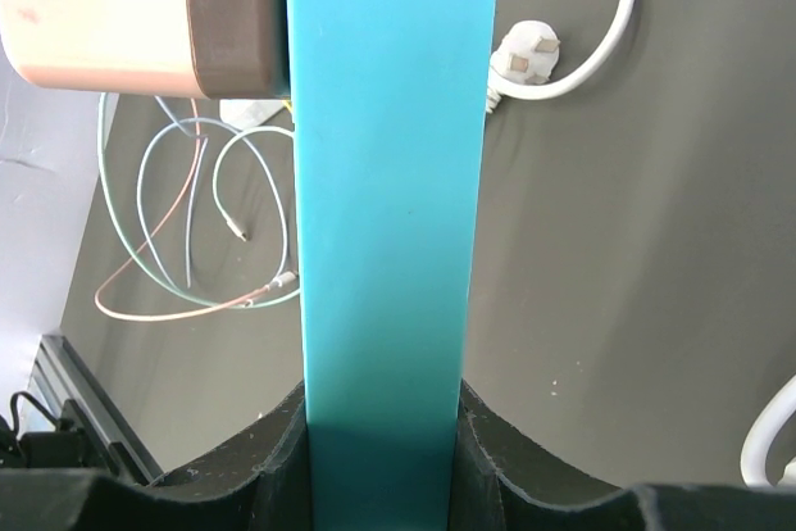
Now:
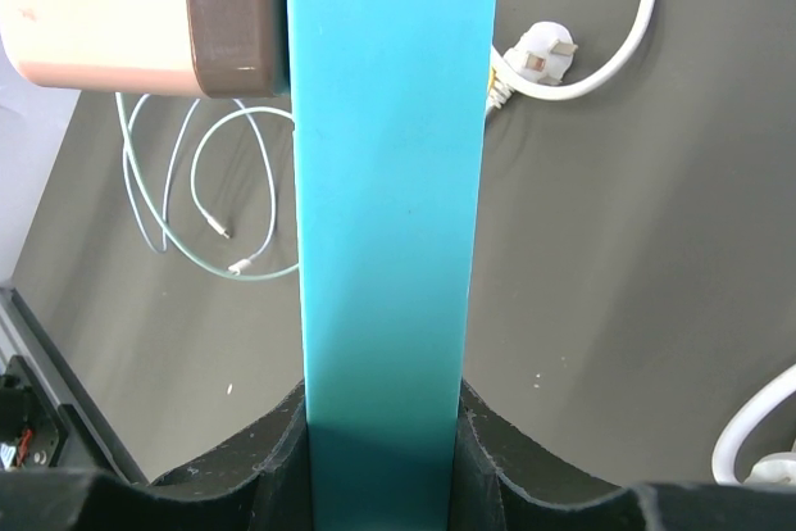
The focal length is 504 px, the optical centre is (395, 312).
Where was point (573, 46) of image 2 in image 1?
[556, 42]
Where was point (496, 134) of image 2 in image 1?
[491, 137]
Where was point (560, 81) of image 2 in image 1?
[548, 78]
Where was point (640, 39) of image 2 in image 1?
[624, 25]
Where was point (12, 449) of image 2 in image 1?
hidden
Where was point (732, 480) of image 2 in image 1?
[762, 481]
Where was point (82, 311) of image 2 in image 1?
[123, 351]
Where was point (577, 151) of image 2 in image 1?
[572, 148]
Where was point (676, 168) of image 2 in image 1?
[675, 154]
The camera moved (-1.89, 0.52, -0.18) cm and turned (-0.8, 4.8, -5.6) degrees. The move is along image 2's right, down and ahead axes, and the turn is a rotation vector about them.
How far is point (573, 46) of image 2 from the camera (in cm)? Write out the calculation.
Match in image 1: (556, 42)
Lens distortion: small
Without the rotation = (556, 42) rotated by (0.8, -4.8, 5.6) degrees = (537, 54)
Shift in x = 537 - 573 = -36 px
Pixels from centre = 537 - 395 = 142 px
Depth = (focal length × move right - pixels from centre × move ahead) / shift = (504 × (-1.89) - 142 × (-0.18)) / (-36) = (-952.56 - (-25.56)) / (-36) = -927 / (-36) = 25.8 cm
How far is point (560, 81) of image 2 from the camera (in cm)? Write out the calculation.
Match in image 1: (548, 78)
Lens distortion: small
Without the rotation = (548, 78) rotated by (0.8, -4.8, 5.6) degrees = (526, 89)
Shift in x = 526 - 560 = -34 px
Pixels from centre = 526 - 395 = 131 px
Depth = (focal length × move right - pixels from centre × move ahead) / shift = (504 × (-1.89) - 131 × (-0.18)) / (-34) = (-952.56 - (-23.58)) / (-34) = -928.98 / (-34) = 27.3 cm
